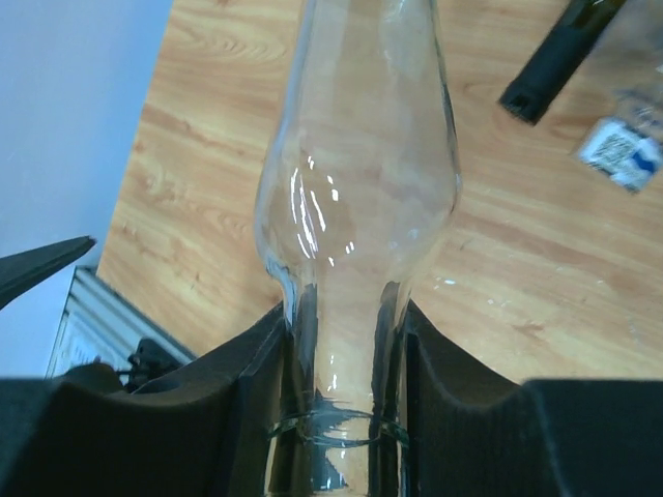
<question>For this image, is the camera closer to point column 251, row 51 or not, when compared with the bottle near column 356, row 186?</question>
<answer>Nope.</answer>
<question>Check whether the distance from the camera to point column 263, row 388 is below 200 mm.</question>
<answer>Yep.</answer>
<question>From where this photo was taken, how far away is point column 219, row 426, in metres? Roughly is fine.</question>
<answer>0.07 m.</answer>
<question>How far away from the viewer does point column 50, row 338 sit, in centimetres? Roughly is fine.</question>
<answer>74 cm.</answer>
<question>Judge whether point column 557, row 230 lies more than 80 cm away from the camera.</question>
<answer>Nope.</answer>
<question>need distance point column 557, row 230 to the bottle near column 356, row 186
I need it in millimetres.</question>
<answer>274 mm.</answer>
